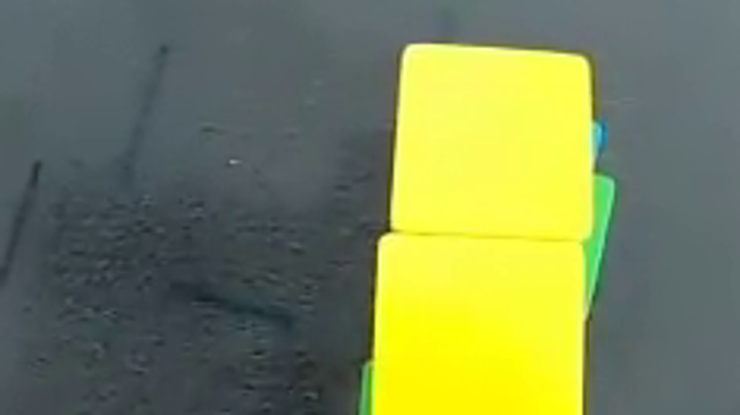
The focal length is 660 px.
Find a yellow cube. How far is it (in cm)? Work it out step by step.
Position in the image: (489, 121)
Edge pixels: (397, 138), (589, 147)
Apparent size = √((589 - 397)² + (147 - 138)²) = 192 px
Actual size ≈ 3.0 cm
Distance from the camera = focal length × actual size / apparent size = 660 × 3.0 / 192 = 10.3 cm
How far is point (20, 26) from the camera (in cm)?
18.4
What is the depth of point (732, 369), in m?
0.192
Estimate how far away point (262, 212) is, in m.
0.185
